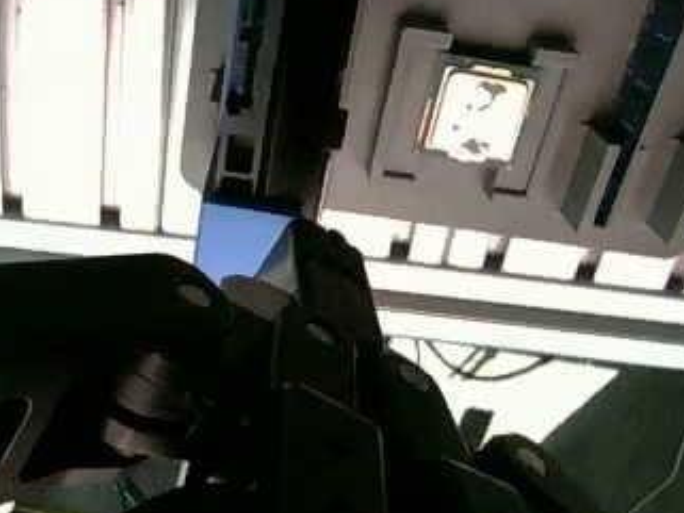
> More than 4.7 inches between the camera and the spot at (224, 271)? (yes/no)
yes
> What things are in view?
A black robot gripper, a blue piece at its tip, a shiny square chip in a grey fixture, white slotted rails, a dark circuit board edge and some cables.
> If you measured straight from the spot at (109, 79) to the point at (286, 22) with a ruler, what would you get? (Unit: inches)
7.0
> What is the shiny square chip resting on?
The shiny square chip is in a holder on the grey fixture.
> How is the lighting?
Harsh, with overexposed white areas and dark shadows.
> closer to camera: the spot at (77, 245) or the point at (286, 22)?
point at (286, 22)
